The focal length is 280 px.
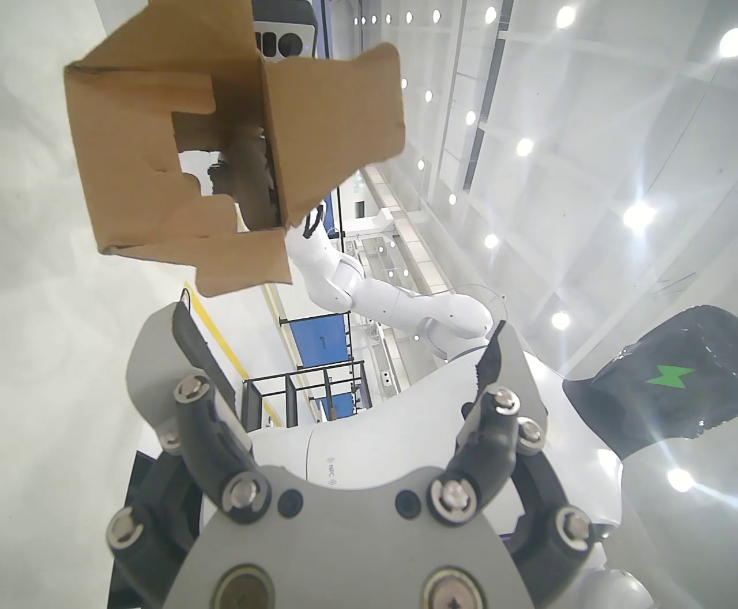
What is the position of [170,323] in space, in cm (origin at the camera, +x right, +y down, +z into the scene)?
(-5.8, 0.4, 8.6)

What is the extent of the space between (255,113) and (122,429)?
38.5cm

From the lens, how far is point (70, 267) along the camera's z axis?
10.81 inches

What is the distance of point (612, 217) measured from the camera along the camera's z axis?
3114 mm

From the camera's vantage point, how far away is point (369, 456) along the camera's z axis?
41.7 centimetres

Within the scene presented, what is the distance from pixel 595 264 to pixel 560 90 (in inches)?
89.10

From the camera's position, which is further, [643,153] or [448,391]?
[643,153]

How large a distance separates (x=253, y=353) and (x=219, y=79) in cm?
300.3

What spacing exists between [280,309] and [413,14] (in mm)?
6282

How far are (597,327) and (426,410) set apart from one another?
173.54 inches

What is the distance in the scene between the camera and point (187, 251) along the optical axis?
118 millimetres

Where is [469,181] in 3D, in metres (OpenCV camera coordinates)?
(2.186, -2.399, 5.069)

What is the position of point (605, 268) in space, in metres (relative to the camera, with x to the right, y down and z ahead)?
(3.173, -0.520, 3.297)

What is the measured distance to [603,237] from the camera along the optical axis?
128.05 inches

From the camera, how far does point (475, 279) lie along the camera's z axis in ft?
17.281

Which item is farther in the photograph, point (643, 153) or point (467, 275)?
point (467, 275)

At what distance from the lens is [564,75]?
123.31 inches

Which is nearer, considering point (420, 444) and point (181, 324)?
point (181, 324)

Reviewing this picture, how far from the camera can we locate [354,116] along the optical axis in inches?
3.91

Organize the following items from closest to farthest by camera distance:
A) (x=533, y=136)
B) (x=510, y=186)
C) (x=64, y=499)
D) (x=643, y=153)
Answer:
(x=64, y=499), (x=643, y=153), (x=533, y=136), (x=510, y=186)

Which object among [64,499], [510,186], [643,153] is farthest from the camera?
[510,186]

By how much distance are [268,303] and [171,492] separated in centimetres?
404.2

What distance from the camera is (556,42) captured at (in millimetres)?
3090
